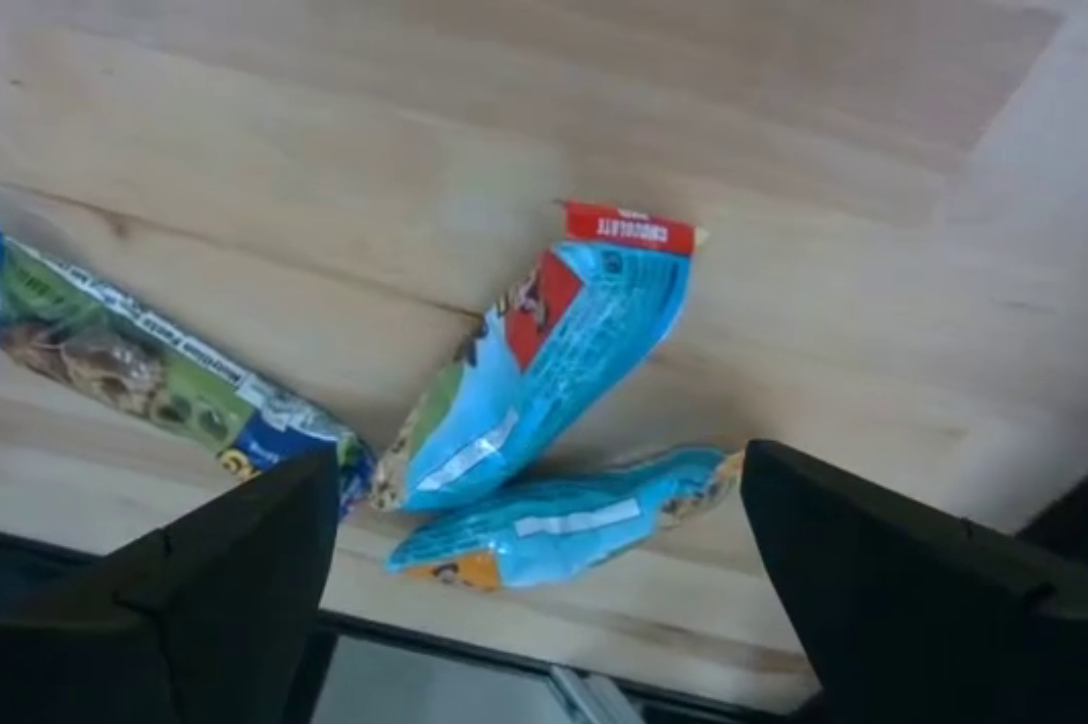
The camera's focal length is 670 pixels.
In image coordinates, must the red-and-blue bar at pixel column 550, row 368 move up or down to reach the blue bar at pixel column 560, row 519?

down

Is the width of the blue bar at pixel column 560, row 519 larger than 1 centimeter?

yes

